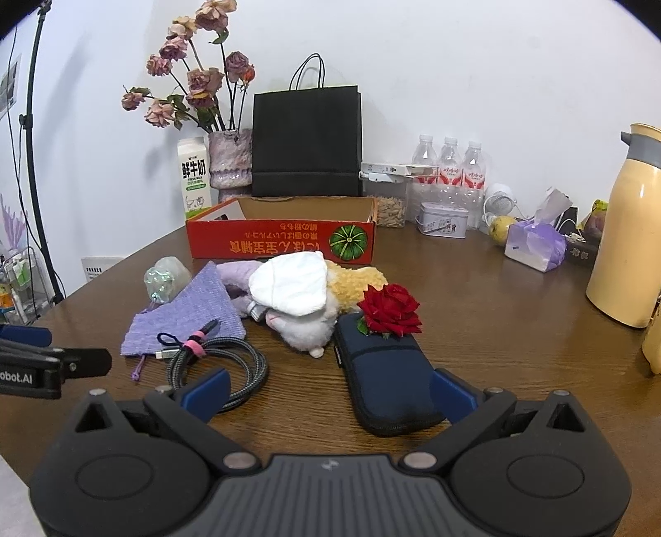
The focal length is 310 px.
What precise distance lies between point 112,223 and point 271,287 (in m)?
1.06

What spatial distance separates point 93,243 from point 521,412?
1.44 meters

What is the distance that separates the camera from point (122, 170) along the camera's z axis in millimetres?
831

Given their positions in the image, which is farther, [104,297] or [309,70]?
[309,70]

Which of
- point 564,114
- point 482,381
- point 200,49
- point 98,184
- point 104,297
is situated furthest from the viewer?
point 98,184

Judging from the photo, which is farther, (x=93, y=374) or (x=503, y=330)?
(x=503, y=330)

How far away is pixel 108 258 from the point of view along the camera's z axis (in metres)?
1.01

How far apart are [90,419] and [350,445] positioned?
171mm

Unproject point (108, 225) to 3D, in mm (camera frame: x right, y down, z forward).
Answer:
(-868, -287, 947)

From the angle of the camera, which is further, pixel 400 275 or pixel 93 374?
pixel 400 275

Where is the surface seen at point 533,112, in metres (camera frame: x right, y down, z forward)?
(0.518, -0.477, 0.549)

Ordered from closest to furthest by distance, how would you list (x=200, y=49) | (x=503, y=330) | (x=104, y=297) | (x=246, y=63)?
(x=503, y=330)
(x=104, y=297)
(x=246, y=63)
(x=200, y=49)

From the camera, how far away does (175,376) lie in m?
0.23

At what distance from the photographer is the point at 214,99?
54.3cm

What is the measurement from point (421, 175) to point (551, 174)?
0.42 m

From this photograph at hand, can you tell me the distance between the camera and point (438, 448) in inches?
2.40

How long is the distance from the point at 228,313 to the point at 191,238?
266 mm

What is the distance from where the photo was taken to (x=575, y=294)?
1.295 ft

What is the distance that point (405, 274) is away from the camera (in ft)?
1.47

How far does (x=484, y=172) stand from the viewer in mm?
624

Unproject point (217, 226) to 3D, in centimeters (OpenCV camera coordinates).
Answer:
(-18.8, -11.9, 47.8)

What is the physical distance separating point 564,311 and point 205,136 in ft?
3.07

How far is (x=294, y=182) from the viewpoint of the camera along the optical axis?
662mm
